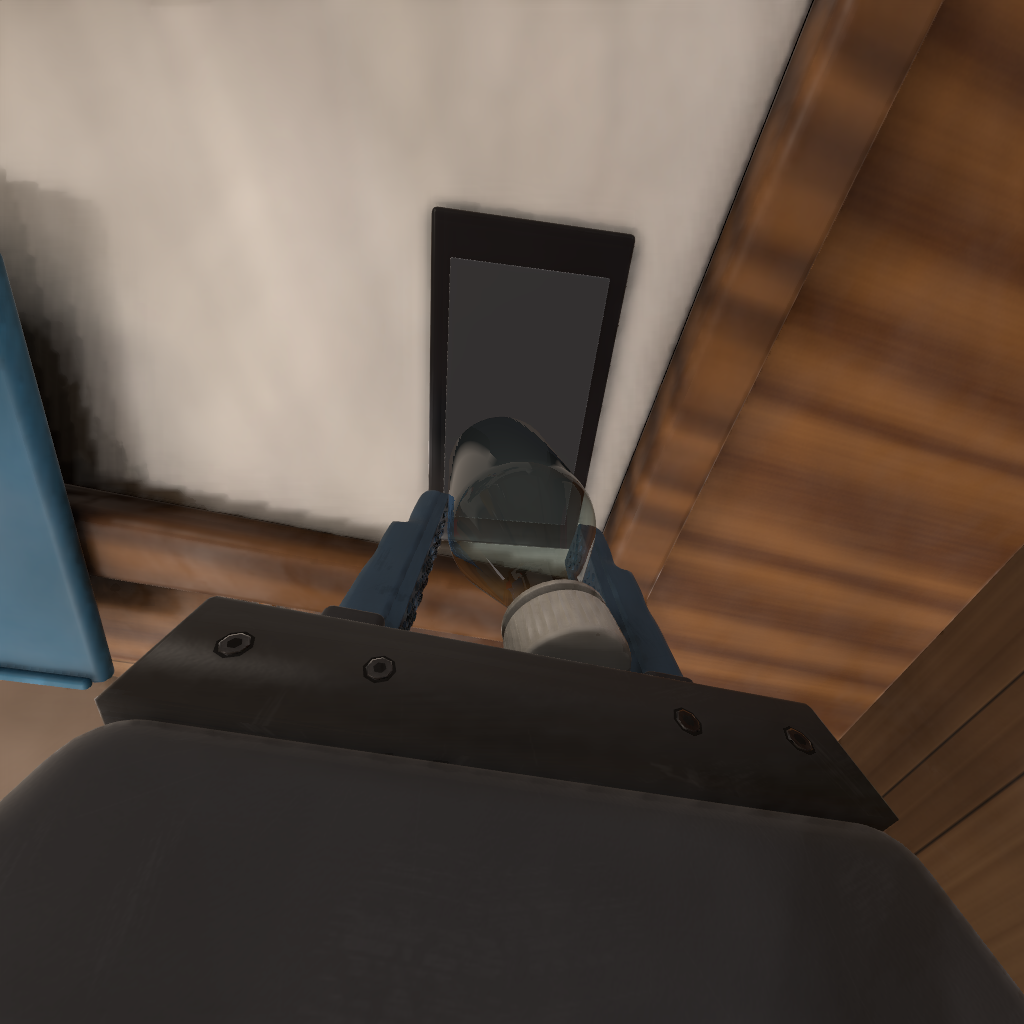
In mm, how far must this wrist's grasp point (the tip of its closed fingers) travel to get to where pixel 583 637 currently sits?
85

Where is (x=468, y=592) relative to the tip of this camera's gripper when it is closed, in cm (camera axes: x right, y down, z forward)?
(-2.8, 4.6, 9.0)

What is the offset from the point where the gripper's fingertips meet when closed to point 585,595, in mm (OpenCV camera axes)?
(17, 11, -72)

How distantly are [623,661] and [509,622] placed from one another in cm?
2.5

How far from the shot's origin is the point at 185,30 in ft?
0.489

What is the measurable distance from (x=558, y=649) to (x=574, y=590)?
0.014 m

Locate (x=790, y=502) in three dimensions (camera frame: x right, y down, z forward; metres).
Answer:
(0.198, -0.007, 0.261)

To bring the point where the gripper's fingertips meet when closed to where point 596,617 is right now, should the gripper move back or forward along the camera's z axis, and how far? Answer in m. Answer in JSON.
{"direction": "back", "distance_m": 0.079}

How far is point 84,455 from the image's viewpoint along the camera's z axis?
0.219 m

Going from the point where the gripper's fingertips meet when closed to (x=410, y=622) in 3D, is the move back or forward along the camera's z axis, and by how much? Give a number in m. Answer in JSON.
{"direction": "back", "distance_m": 0.054}

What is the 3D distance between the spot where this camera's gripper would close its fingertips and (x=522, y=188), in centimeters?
16.2

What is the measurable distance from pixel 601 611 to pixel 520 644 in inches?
0.73

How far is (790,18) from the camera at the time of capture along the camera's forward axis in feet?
0.505

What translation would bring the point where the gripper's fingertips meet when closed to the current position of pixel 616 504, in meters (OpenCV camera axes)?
(0.070, -0.012, 0.091)

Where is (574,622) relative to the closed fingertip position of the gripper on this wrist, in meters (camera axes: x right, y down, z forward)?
(0.013, 0.014, -0.082)

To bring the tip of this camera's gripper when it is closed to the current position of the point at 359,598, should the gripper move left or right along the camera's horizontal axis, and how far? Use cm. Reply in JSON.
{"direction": "left", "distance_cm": 3.4}

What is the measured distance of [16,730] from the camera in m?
1.096

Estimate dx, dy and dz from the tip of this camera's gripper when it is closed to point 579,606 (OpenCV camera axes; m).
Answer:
(0.015, 0.012, -0.077)

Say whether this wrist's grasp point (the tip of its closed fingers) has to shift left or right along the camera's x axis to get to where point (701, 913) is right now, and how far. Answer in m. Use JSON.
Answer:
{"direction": "right", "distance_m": 0.021}

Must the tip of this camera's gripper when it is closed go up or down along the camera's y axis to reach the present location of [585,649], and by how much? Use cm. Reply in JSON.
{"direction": "down", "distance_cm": 2.0}
